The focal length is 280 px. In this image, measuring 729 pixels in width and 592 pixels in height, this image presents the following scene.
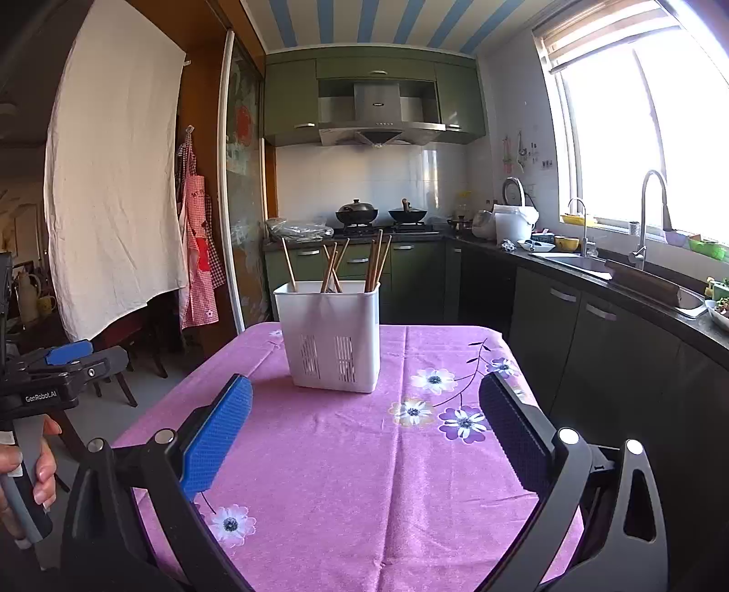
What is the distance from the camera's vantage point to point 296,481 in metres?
0.253

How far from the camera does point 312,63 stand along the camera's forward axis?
5.157ft

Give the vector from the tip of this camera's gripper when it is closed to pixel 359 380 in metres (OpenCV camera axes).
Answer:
(-0.005, 0.080, 0.271)

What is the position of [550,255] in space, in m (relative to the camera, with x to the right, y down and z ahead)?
(0.844, -0.201, 1.042)

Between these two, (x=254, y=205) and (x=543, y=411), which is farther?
(x=254, y=205)

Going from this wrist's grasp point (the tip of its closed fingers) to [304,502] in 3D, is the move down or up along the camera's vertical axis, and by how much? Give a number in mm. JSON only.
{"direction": "down", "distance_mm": 167}

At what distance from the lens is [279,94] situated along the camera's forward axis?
1645mm

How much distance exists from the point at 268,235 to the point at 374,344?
1853mm

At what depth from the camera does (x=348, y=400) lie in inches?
15.45

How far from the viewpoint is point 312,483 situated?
0.819 feet

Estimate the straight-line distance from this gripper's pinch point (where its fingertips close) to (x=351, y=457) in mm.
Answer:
214

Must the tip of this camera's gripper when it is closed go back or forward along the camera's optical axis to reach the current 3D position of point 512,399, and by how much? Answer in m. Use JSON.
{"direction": "back", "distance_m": 0.045}

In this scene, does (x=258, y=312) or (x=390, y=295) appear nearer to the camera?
(x=258, y=312)

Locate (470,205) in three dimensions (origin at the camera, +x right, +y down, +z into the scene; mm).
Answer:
(973, -849, 2282)

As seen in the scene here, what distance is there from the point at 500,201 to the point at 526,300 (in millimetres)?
1244

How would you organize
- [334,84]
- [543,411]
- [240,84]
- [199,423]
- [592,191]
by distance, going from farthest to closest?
[334,84], [240,84], [592,191], [543,411], [199,423]

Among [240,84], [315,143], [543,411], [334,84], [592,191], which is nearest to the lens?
[543,411]

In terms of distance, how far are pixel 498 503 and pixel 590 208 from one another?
1.728 m

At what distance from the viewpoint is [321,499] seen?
0.754ft

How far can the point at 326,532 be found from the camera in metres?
0.192

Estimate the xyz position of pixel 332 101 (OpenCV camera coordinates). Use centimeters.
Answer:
(-25.6, -173.9, 200.2)

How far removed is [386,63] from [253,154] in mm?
1263

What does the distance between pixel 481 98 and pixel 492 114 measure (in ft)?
0.589

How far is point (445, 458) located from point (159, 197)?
152.3 cm

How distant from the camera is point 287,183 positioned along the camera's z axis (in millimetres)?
2220

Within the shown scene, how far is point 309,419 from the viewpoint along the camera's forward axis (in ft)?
1.160

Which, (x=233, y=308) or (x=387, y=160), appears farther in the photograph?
(x=387, y=160)
